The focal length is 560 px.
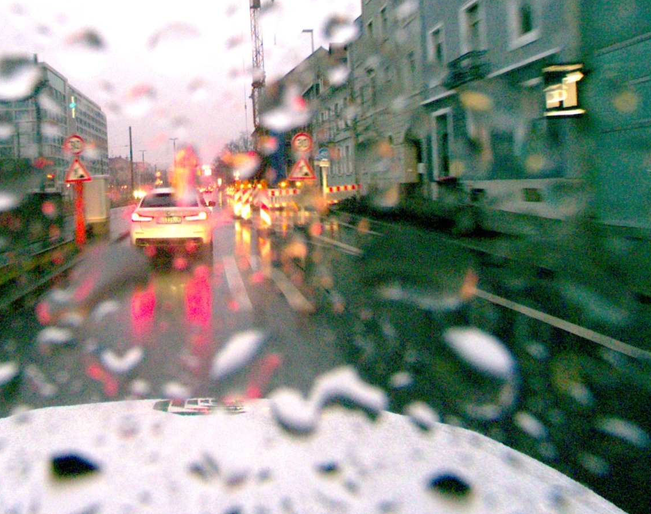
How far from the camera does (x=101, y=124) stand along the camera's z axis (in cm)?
1459

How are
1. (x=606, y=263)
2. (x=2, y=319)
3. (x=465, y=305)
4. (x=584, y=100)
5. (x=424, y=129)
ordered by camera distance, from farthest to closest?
(x=424, y=129) → (x=584, y=100) → (x=606, y=263) → (x=465, y=305) → (x=2, y=319)

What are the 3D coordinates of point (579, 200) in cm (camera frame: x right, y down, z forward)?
(668, -168, 1753)

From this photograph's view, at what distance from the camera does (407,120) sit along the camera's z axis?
97.6 feet

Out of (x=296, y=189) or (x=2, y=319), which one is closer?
(x=2, y=319)

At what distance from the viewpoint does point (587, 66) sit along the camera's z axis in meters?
16.8

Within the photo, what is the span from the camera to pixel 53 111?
14.0 m

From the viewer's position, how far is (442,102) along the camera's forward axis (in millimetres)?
25655

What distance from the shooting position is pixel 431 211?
62.5 feet

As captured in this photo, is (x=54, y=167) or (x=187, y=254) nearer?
(x=187, y=254)

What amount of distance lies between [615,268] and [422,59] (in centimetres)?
1959

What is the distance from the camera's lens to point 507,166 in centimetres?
2108

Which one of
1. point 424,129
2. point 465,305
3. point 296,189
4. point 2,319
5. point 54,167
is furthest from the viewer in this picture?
point 296,189

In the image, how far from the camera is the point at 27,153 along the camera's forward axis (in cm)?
1391

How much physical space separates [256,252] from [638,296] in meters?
10.6

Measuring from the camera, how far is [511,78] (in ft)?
66.0

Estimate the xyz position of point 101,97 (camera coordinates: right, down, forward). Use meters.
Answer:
(-6.33, -4.40, 14.35)

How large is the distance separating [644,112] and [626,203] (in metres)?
2.29

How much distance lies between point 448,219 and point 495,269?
7.01 m

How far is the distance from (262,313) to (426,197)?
1351cm

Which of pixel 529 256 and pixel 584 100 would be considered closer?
pixel 529 256

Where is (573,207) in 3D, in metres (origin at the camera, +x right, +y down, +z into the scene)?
(6.63, -1.51, 17.79)

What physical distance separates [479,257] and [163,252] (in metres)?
6.58
